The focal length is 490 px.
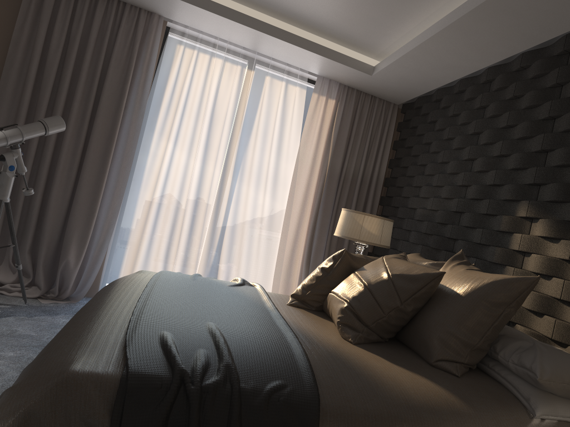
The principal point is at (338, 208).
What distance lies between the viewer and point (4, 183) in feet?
10.7

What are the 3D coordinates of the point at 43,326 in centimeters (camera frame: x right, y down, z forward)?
(-195, 78, 323)

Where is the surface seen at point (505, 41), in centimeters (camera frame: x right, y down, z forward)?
(107, -108, 315)

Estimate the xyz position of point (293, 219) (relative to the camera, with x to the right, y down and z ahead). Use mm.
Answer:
(-455, 112, 4864)

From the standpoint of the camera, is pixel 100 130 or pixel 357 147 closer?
pixel 100 130

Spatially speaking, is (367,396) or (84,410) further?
(367,396)

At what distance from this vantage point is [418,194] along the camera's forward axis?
14.3 feet

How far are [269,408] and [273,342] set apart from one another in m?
0.37

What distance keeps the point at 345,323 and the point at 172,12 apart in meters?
3.18

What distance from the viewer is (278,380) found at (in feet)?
4.95

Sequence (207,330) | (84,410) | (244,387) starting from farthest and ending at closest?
1. (207,330)
2. (244,387)
3. (84,410)

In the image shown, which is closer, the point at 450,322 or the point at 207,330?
the point at 207,330

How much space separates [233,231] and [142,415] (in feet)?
11.2

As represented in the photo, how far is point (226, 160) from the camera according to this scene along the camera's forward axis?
4567 mm

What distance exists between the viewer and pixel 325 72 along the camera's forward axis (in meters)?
4.72

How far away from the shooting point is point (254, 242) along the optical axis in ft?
15.5

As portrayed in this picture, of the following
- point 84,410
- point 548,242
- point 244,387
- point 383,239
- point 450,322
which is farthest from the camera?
point 383,239

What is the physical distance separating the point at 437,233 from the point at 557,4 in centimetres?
182

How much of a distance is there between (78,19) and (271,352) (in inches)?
140

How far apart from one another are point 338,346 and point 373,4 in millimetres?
2512

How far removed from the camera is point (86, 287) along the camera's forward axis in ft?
13.3

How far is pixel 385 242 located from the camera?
381 centimetres

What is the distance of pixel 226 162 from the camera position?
4.56 meters
